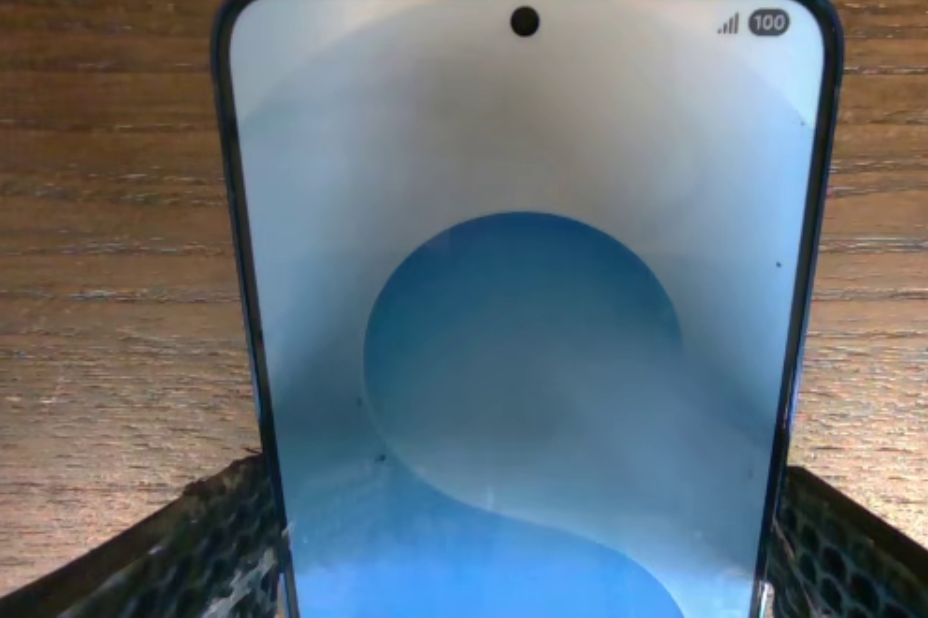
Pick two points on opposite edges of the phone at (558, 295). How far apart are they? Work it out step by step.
Physical size ≈ 7.6 cm
Endpoints: (242, 295), (808, 295)
Size in the image = 808 - 242 = 566 px
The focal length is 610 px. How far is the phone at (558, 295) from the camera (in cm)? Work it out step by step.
Distance = focal length · physical size / size in the image = 610 · 7.6 / 566 = 8.2 cm
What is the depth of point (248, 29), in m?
0.072
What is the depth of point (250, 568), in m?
0.082
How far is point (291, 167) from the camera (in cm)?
7.7
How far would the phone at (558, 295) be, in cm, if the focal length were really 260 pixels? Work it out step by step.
Distance = focal length · physical size / size in the image = 260 · 7.6 / 566 = 3.5 cm
